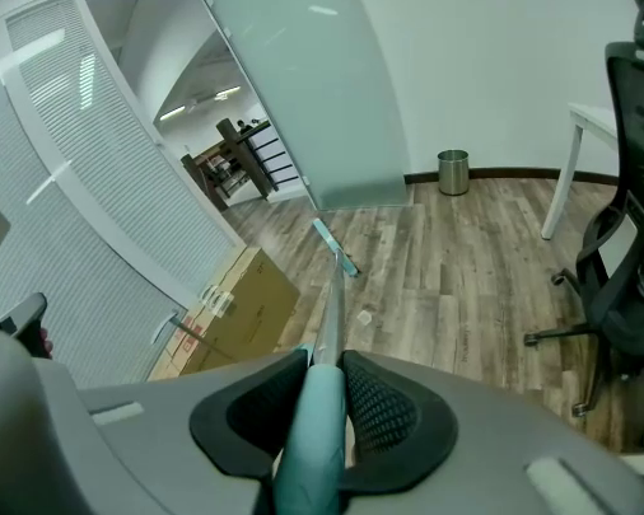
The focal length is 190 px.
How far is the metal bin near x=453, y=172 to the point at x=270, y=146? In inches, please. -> I get 79in.
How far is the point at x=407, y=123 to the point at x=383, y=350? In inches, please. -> I get 62in.
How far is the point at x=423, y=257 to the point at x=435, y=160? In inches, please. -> I get 37in.
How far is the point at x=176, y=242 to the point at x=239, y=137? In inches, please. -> I get 76in.
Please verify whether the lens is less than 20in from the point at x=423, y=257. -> No.
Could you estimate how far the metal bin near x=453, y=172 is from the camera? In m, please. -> Close to 1.17m.
